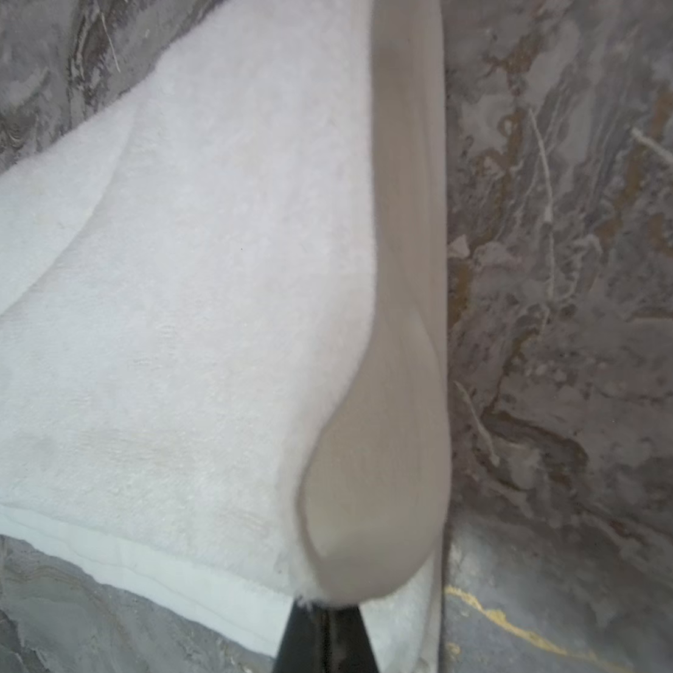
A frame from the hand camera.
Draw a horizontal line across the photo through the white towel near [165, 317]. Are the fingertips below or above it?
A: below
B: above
A

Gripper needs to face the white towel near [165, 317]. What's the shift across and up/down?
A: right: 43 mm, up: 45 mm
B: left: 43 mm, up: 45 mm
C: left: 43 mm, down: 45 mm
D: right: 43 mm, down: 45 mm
B

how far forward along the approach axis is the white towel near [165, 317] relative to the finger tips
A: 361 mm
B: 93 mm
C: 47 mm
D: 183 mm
C

